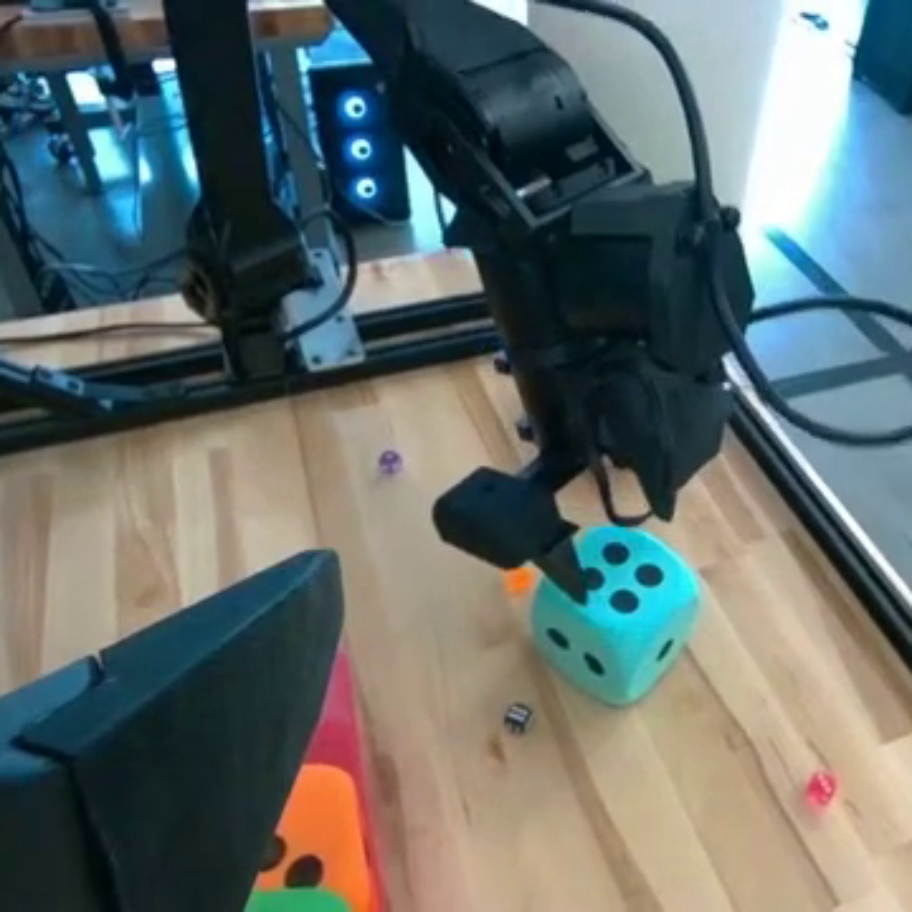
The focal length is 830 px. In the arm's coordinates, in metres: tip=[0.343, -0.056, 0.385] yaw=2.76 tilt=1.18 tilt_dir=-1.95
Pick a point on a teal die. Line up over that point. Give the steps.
Teal die: pixel (611, 642)
Spot straight below the gripper: below the picture
Gap right in the picture ≈ 0.007 m
Gap up in the picture ≈ 0.204 m
Picture right, in the arm's axes = (cos(yaw), sin(yaw)) = (cos(2.76), sin(2.76)) = (-0.928, 0.372)
Picture up, in the arm's axes = (-sin(yaw), cos(yaw)) = (-0.372, -0.928)
Move = gap right × picture right + gap up × picture up = 0.007 × (-0.928, 0.372) + 0.204 × (-0.372, -0.928) = (-0.082, -0.187) m
Goal = tip + move = (0.343, -0.056) + (-0.082, -0.187) = (0.261, -0.243) m
Distance to move = √((-0.082)² + (-0.187)²) = 0.204 m
Lined up before moving (within 0.02 m)? 0.204 ≥ 0.02, so no
